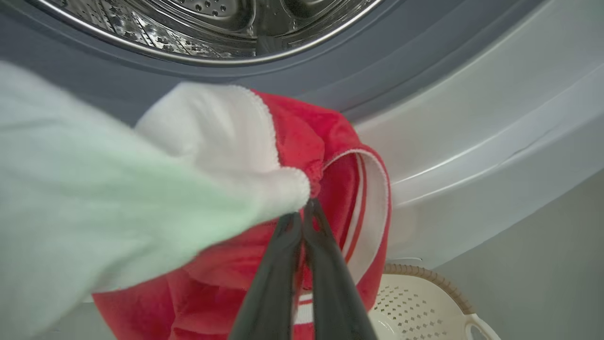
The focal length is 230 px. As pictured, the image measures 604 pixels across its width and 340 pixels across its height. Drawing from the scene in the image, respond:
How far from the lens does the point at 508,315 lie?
1.279 feet

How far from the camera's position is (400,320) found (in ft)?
1.098

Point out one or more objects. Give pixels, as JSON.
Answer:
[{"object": "basket", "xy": [424, 302]}, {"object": "steel drum", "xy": [213, 19]}, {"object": "clothes", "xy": [292, 137]}]

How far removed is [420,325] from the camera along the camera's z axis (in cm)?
30.6

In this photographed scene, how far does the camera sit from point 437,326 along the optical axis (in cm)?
28.2

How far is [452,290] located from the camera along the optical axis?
10.53 inches
